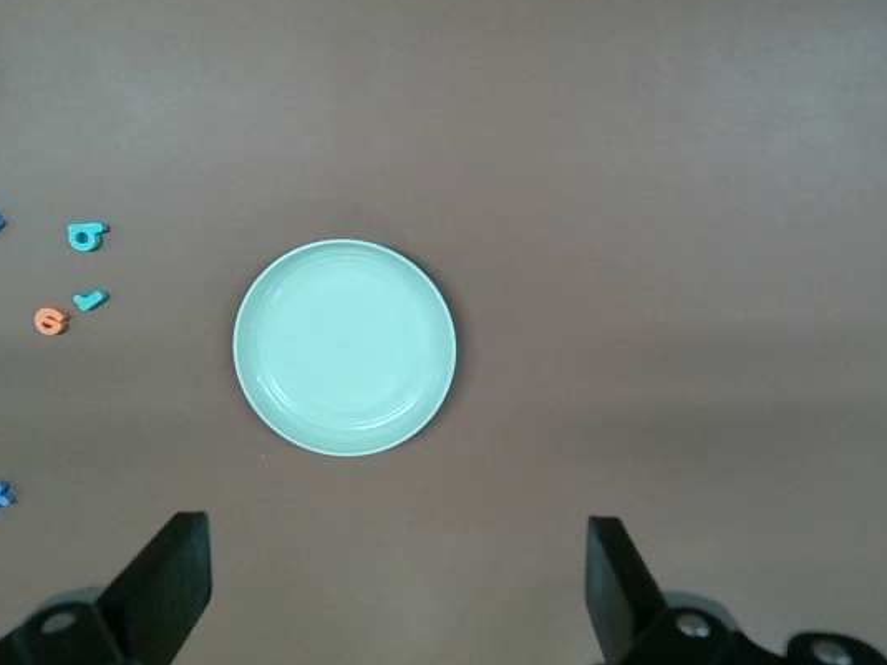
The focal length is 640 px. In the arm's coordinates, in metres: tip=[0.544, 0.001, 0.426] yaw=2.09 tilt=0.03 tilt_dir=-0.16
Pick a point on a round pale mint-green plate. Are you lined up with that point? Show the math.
Round pale mint-green plate: pixel (345, 344)
Going straight down, the gripper lands at: (437, 302)
Gap right in the image ≈ -0.085 m
Gap up in the image ≈ -0.040 m
Image right, in the arm's axes = (cos(yaw), sin(yaw)) = (cos(2.09), sin(2.09)) = (-0.496, 0.868)
Image up, in the arm's axes = (-sin(yaw), cos(yaw)) = (-0.868, -0.496)
Move = gap right * image right + gap up * image up = -0.085 * (-0.496, 0.868) + (-0.040) * (-0.868, -0.496) = (0.077, -0.054) m
Target = tip + move = (0.544, 0.001) + (0.077, -0.054) = (0.621, -0.053) m
Length of the move = sqrt(0.077^2 + (-0.054)^2) = 0.094 m
Lined up (within 0.02 m)? 0.094 >= 0.02, so no
